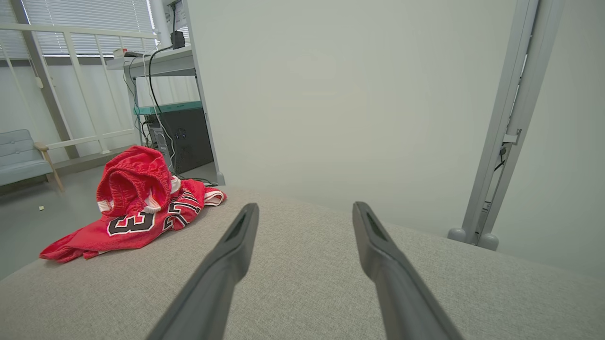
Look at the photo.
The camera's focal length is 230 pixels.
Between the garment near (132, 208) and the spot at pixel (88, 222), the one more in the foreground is the garment near (132, 208).
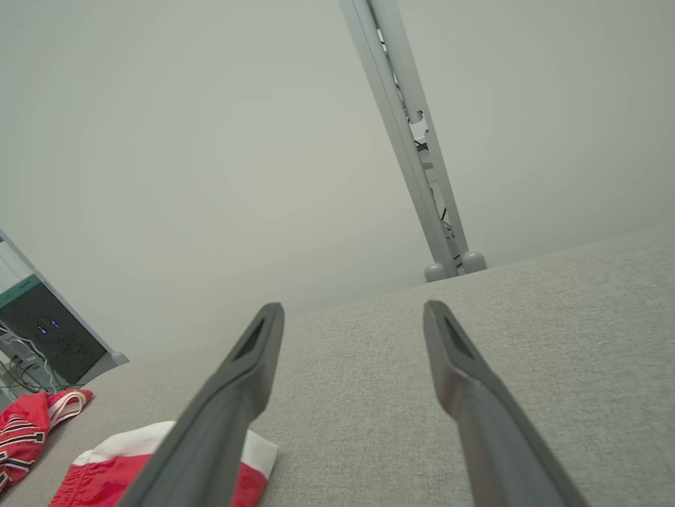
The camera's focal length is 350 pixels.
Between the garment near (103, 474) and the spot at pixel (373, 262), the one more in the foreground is the garment near (103, 474).
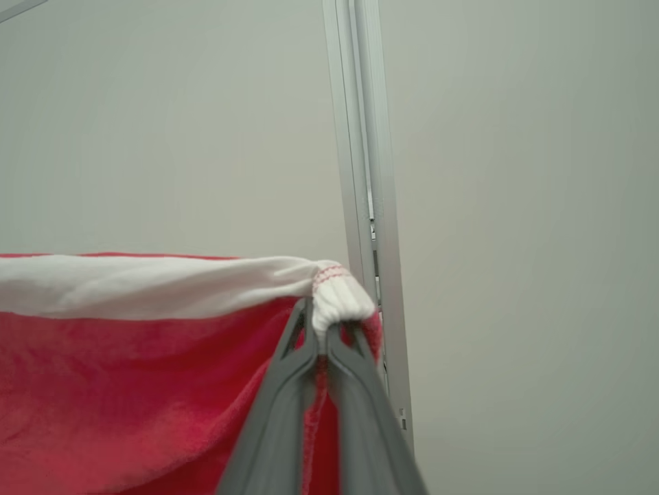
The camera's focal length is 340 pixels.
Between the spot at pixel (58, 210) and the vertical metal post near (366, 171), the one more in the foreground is the vertical metal post near (366, 171).
